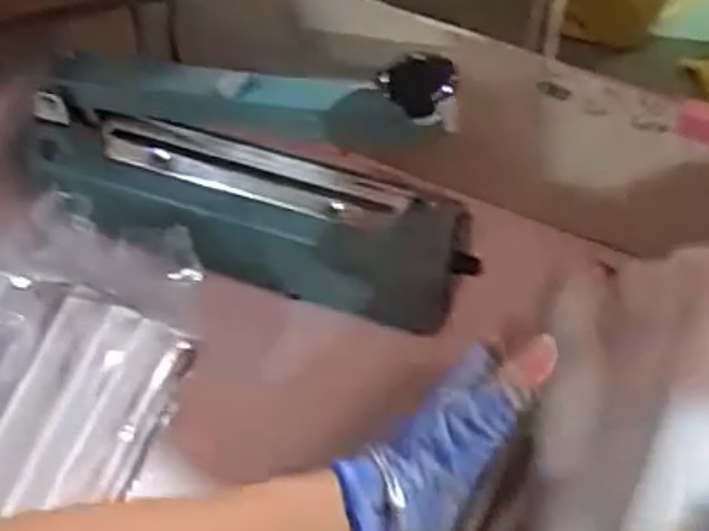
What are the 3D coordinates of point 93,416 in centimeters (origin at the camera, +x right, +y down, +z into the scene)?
(-15.9, 9.2, 59.5)

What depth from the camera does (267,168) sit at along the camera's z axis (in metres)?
0.655

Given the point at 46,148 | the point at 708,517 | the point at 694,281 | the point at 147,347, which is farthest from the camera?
the point at 46,148

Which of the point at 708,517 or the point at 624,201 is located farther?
the point at 624,201

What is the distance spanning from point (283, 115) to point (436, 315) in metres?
0.168

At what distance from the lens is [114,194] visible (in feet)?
2.245

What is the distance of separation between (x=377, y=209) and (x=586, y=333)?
16.2cm

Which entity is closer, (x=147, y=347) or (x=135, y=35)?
(x=147, y=347)

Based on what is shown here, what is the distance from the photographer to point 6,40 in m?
0.701

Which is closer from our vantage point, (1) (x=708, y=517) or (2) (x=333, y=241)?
(1) (x=708, y=517)

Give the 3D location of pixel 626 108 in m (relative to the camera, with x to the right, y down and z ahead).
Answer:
(0.176, -0.101, 0.621)

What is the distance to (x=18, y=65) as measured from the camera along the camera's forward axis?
715 millimetres

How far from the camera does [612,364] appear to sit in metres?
0.529

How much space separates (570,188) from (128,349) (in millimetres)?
327

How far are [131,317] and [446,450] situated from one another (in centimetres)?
24.6

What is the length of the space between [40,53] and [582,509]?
497mm

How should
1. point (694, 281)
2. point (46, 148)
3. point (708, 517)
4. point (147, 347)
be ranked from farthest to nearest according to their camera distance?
1. point (46, 148)
2. point (147, 347)
3. point (694, 281)
4. point (708, 517)

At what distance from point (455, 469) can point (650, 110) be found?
0.285 meters

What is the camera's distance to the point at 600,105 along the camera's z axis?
626 millimetres

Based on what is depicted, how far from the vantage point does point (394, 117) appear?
1.863 feet

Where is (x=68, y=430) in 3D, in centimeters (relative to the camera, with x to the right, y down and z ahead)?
(-17.1, 9.9, 58.6)

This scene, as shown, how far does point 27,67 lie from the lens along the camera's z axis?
715 mm

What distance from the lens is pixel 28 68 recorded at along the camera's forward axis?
2.350ft
